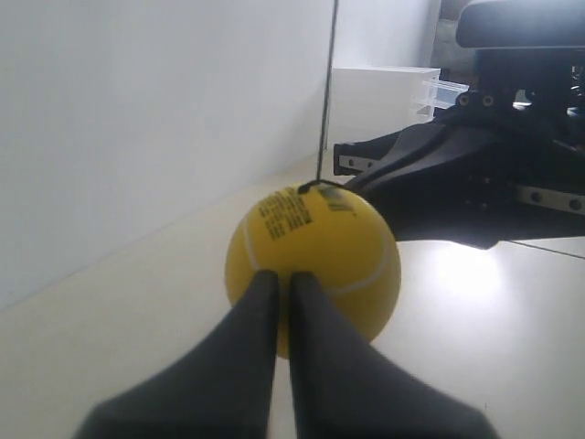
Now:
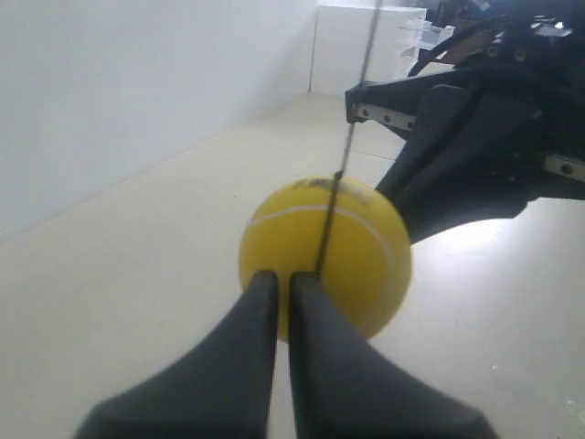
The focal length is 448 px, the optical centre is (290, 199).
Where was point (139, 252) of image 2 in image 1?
[144, 321]
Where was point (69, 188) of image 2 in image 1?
[78, 252]
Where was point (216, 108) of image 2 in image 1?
[230, 168]
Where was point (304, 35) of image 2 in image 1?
[319, 96]
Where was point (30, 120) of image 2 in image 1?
[42, 185]
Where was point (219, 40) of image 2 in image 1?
[235, 103]
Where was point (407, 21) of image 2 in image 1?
[421, 81]
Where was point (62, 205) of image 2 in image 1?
[70, 269]
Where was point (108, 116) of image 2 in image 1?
[121, 179]
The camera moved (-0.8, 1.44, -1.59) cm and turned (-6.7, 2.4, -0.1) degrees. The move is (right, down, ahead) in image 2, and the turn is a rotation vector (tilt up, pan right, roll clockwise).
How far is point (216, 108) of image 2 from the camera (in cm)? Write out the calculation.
In image 1: (230, 168)
Lens distortion: small
Corrected for the turn = (230, 168) rotated by (6.7, -2.4, 0.1) degrees = (210, 114)
Disparity in x = 210 - 216 = -6 px, too small to triangulate
Depth by eye ≈ 86.0 cm
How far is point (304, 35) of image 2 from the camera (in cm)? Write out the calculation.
In image 1: (319, 96)
Lens distortion: small
Corrected for the turn = (319, 96) rotated by (6.7, -2.4, 0.1) degrees = (301, 39)
Disparity in y = 39 - 35 = 4 px, too small to triangulate
Depth by eye ≈ 111.5 cm
